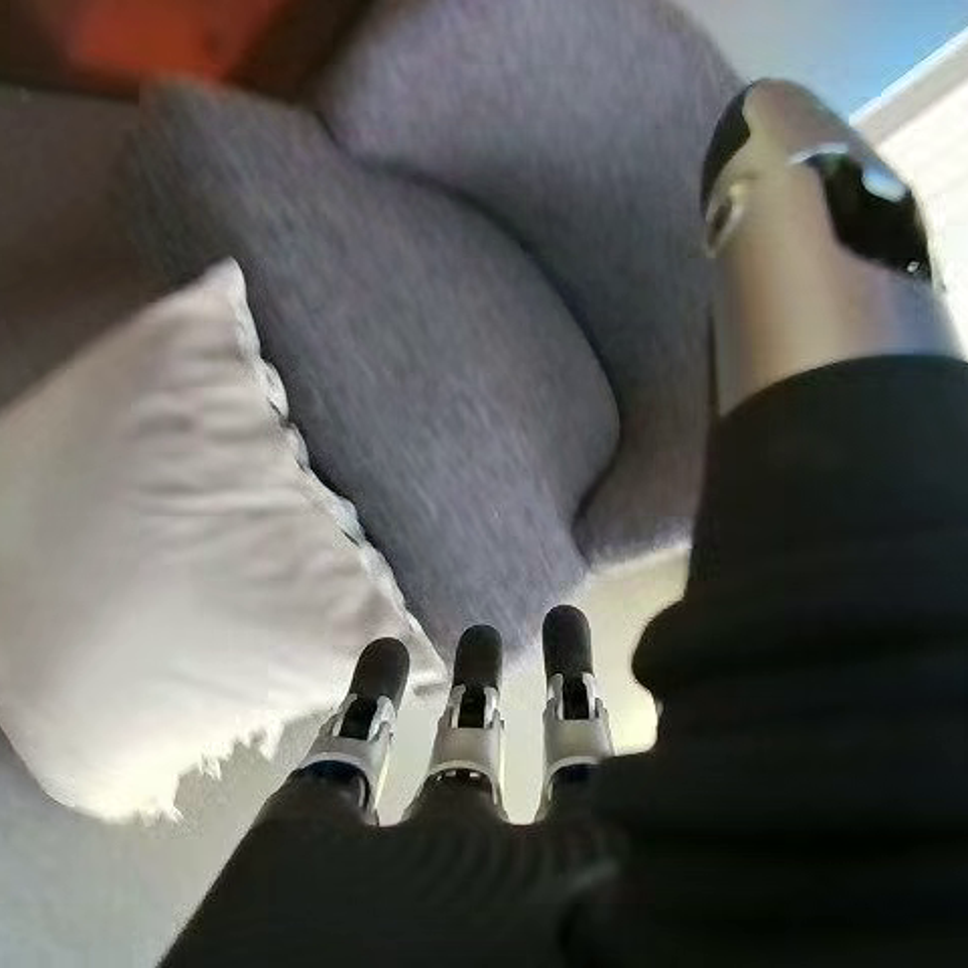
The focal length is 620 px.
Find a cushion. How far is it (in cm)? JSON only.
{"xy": [126, 547], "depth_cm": 45.9}
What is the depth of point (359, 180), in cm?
68.2
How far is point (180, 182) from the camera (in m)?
0.549
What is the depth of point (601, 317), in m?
1.010
